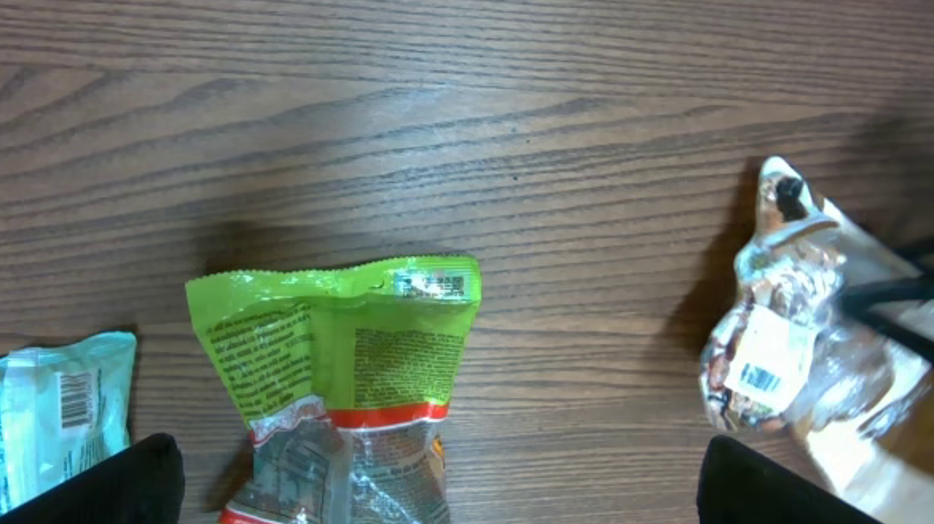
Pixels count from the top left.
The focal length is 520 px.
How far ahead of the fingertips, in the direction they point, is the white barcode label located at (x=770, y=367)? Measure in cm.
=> Approximately 16.2 centimeters.
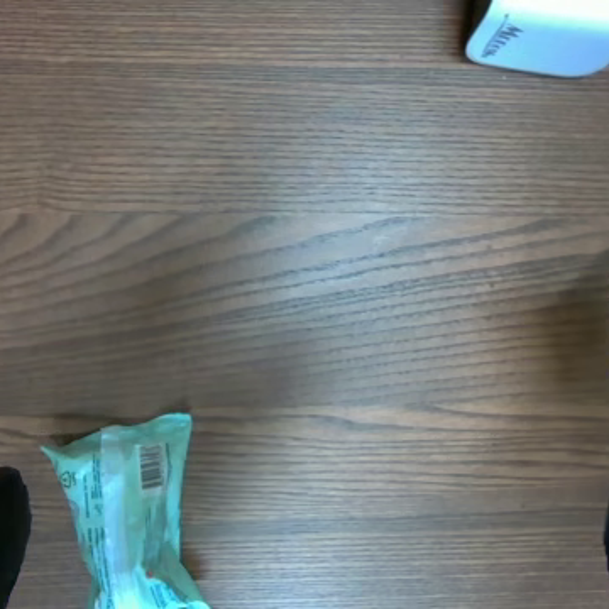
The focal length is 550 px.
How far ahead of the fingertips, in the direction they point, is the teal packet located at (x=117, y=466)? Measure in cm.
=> Approximately 16.6 centimeters.
